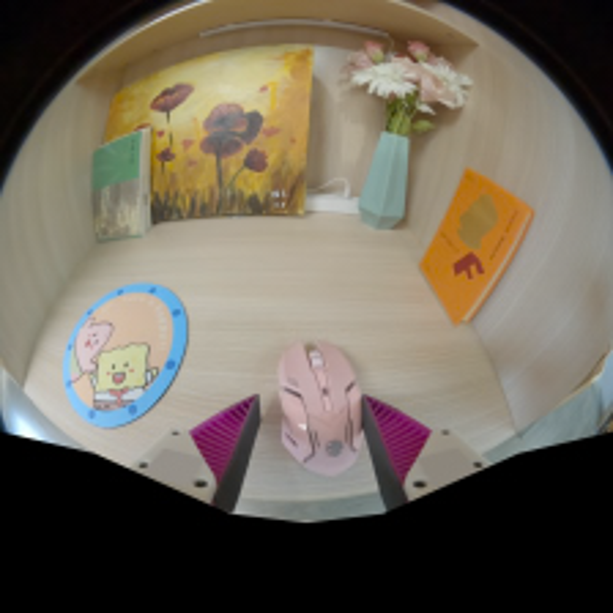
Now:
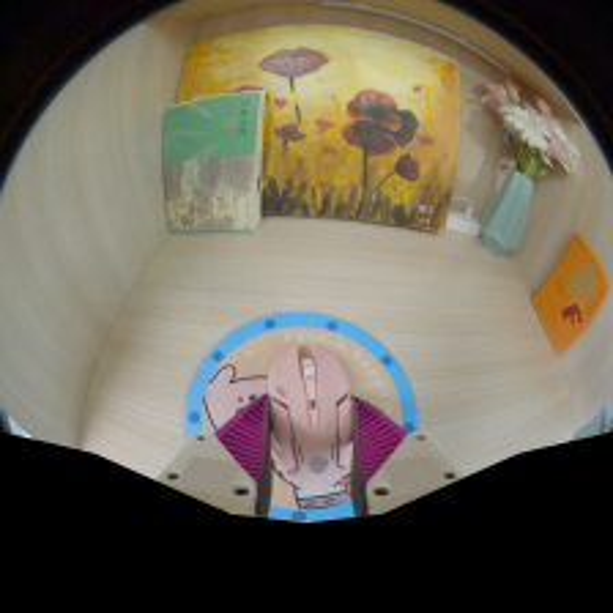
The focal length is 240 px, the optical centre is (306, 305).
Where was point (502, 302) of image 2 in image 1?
[355, 267]
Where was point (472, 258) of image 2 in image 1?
[333, 232]
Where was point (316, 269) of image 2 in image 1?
[165, 255]
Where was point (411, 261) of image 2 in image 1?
[250, 240]
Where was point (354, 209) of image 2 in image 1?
[214, 206]
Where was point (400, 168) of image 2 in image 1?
[249, 162]
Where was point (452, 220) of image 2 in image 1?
[324, 201]
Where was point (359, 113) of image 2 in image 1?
[212, 126]
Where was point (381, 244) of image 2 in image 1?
[230, 231]
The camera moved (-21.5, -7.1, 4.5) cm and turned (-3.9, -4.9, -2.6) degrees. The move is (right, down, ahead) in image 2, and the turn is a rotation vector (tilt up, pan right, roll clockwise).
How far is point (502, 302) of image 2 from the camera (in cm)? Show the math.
Same point in image 1: (355, 267)
Lens distortion: too large to triangulate
Depth by eye ≈ 29.3 cm
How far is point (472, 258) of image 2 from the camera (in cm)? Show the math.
Same point in image 1: (333, 232)
Lens distortion: too large to triangulate
Depth by eye ≈ 36.0 cm
